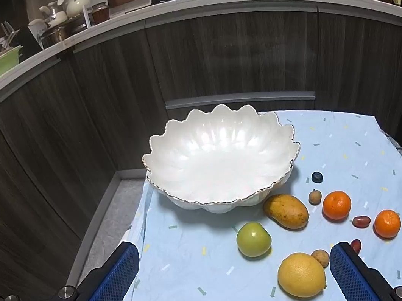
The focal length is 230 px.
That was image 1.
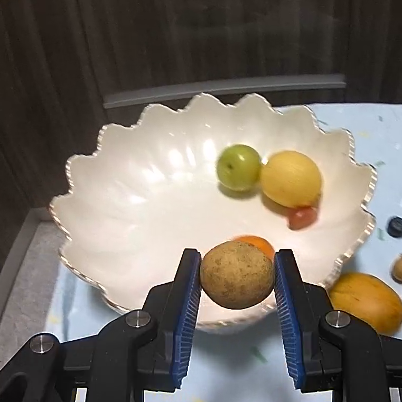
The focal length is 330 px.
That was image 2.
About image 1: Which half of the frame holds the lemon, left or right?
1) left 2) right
2)
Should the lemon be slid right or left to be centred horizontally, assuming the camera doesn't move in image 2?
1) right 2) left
2)
